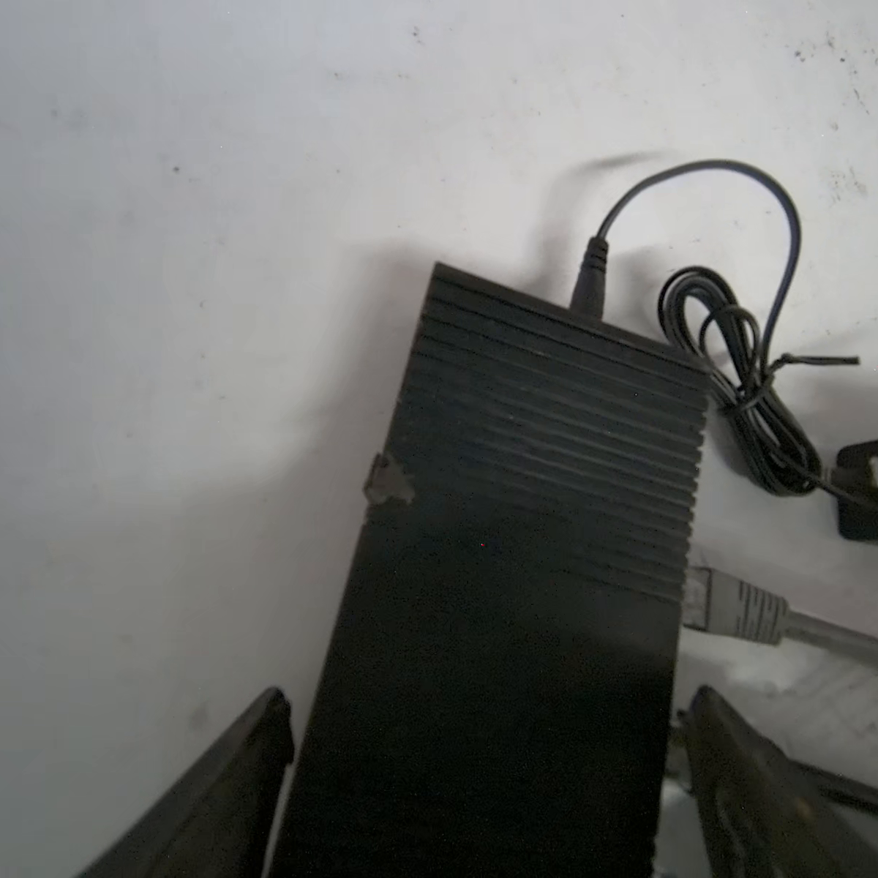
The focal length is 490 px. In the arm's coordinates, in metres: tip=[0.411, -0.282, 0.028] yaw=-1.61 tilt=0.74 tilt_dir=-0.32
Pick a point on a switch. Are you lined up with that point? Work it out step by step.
Switch: pixel (518, 533)
Where the gripper would land if lowered straight down: (482, 713)
Gap right in the image ~ 0.005 m
Gap up in the image ~ 0.031 m
Image right, in the arm's axes = (cos(yaw), sin(yaw)) = (cos(-1.61), sin(-1.61)) = (-0.039, -0.999)
Image up, in the arm's axes = (-sin(yaw), cos(yaw)) = (0.999, -0.039)
Move = gap right * image right + gap up * image up = 0.005 * (-0.039, -0.999) + 0.031 * (0.999, -0.039) = (0.031, -0.006) m
Goal = tip + move = (0.411, -0.282) + (0.031, -0.006) = (0.442, -0.288) m
Length of the move = sqrt(0.031**2 + (-0.006)**2) = 0.032 m
Lined up (within 0.02 m)? 0.032 >= 0.02, so no
